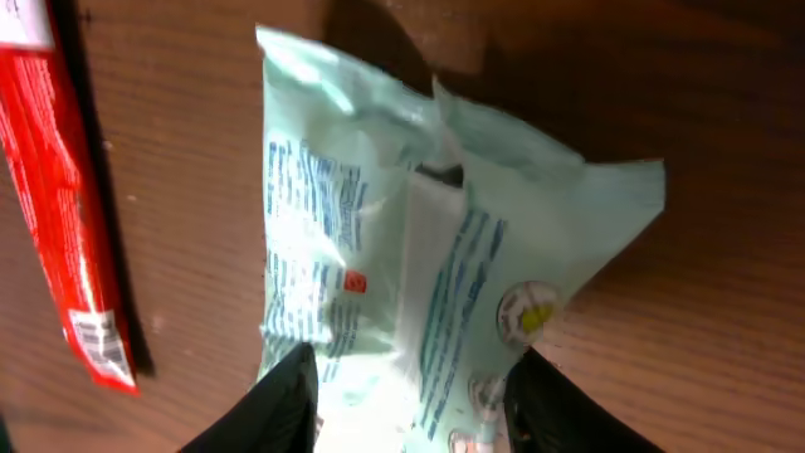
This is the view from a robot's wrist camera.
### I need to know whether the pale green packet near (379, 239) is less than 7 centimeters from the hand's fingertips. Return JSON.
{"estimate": true}

